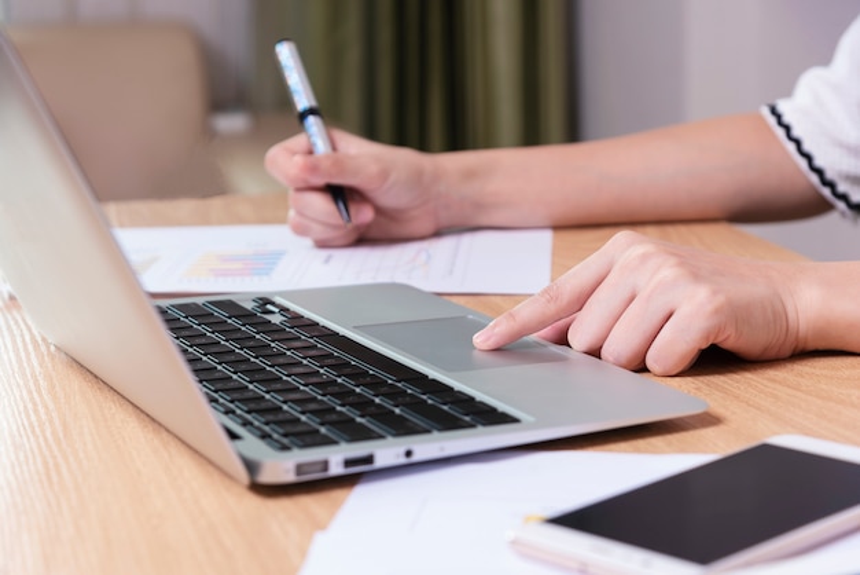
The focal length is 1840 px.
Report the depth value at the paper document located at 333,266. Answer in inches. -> 43.8 in
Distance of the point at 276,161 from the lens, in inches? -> 47.2 in
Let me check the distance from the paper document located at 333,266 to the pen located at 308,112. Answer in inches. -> 5.8 in
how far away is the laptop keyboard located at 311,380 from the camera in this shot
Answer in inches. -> 31.7 in
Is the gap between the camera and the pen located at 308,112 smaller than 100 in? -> yes
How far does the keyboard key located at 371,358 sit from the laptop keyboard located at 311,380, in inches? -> 1.8 in
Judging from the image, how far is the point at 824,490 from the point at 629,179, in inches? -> 21.1 in
